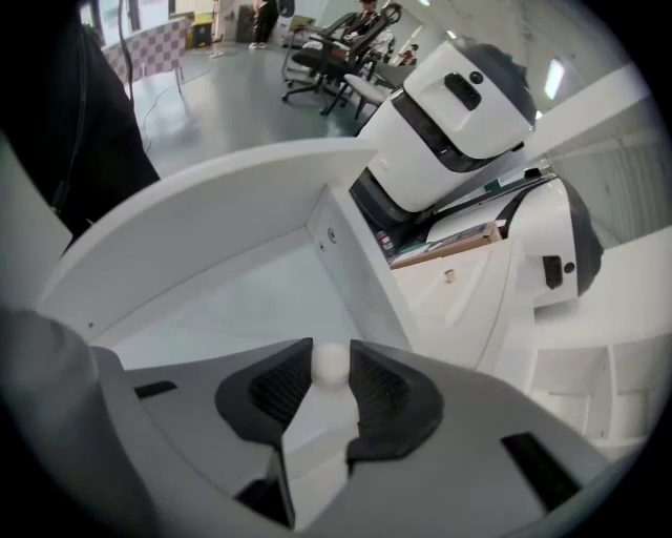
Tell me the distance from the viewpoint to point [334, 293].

7.5 in

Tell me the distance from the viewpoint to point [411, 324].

4.8 in

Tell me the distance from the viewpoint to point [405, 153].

24.5 in

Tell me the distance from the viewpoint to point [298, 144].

3.0 in

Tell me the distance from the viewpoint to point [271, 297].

6.6 in

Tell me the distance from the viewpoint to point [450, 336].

6.6 in

